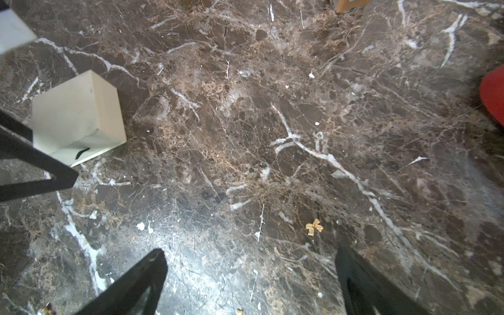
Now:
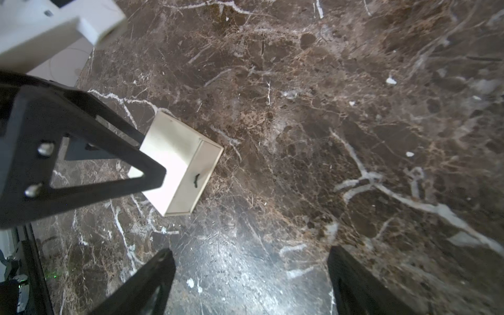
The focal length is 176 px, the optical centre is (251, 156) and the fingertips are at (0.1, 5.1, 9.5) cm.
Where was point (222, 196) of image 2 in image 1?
[178, 150]
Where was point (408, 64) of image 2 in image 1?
[322, 67]
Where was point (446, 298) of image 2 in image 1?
[326, 208]
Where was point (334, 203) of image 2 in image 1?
[269, 154]
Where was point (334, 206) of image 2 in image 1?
[269, 156]
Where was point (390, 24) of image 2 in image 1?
[315, 38]
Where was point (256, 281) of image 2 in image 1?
[205, 215]
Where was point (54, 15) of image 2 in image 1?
out of view
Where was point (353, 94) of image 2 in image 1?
[288, 80]
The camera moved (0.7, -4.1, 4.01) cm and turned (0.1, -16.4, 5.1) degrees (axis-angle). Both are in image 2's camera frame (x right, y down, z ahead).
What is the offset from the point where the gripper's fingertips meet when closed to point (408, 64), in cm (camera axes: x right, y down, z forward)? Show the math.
Same point in image 1: (322, 67)
Lens distortion: small
With the camera's turn undone = (322, 67) rotated by (-0.1, 16.4, -5.1) degrees = (380, 42)
Shift in x = 380 - 408 = -28 px
Pixels from centre = 380 - 251 = 129 px
Depth = (focal length · move right - pixels from centre · move ahead) / shift = (176 · 0.7 - 129 · 4.01) / (-28) = (123.2 - 517.29) / (-28) = -394.09 / (-28) = 14.1 cm
Right of the camera ≈ 12.6 cm
Down from the camera ≈ -6.9 cm
Offset = (right, down, depth) - fingertips = (12.6, -6.9, 14.1) - (0.1, 5.1, 9.5) = (12.5, -12.0, 4.6) cm
If I closed now, would that point be between the fingertips? no
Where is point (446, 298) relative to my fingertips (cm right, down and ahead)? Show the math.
Same point in image 1: (326, 208)
Lens distortion: small
With the camera's turn undone = (326, 208) rotated by (-0.1, 16.4, -5.1) degrees = (402, 208)
Shift in y = 208 - 298 = -90 px
Pixels from centre = 208 - 156 = 52 px
Depth = (focal length · move down - pixels from centre · move ahead) / shift = (176 · (-4.1) - 52 · 4.01) / (-90) = (-721.6 - 208.52) / (-90) = -930.12 / (-90) = 10.3 cm
Right of the camera ≈ 11.4 cm
Down from the camera ≈ 7.8 cm
Offset = (right, down, depth) - fingertips = (11.4, 7.8, 10.3) - (0.1, 5.1, 9.5) = (11.3, 2.7, 0.8) cm
If I closed now, would that point be between the fingertips? no
